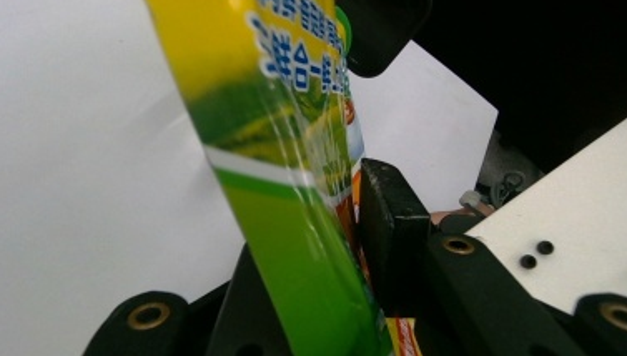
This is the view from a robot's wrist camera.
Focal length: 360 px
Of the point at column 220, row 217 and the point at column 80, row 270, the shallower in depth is the point at column 80, row 270.
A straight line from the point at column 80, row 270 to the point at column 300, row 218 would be 0.22 m long.
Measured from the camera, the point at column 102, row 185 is 0.24 m away.
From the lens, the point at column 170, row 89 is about 0.30 m away.
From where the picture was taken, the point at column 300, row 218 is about 0.05 m away.
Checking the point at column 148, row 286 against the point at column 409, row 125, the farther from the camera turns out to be the point at column 409, row 125.
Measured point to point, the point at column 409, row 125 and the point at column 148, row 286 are 0.31 m apart.
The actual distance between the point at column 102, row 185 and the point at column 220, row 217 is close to 0.08 m.
